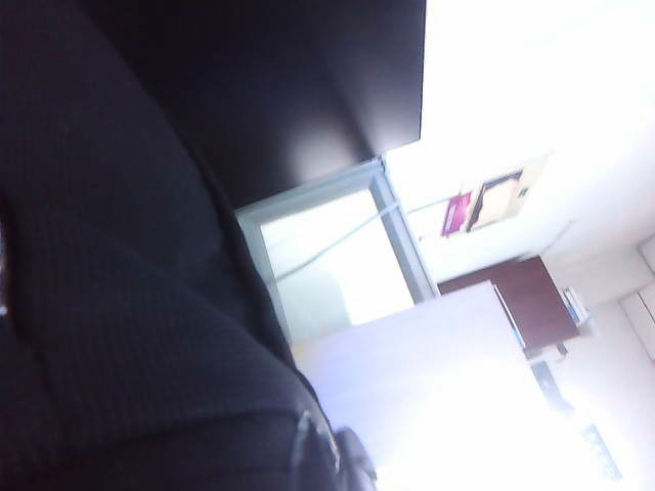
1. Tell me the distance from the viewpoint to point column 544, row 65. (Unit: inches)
It's roughly 34in from the lens.
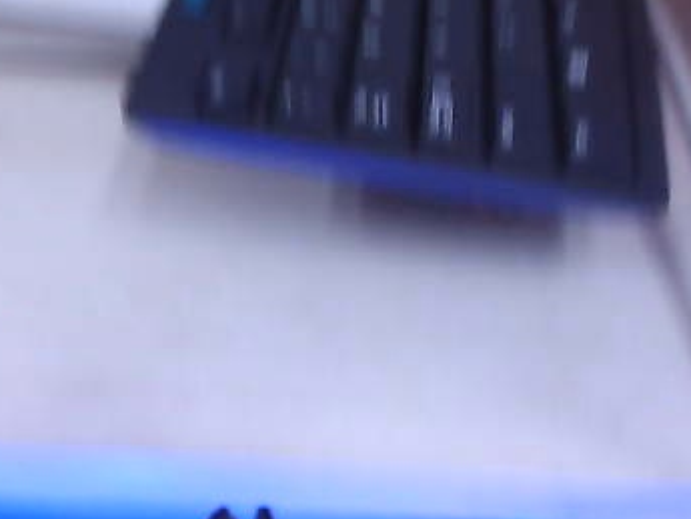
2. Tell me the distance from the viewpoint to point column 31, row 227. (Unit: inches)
It's roughly 12in from the lens.
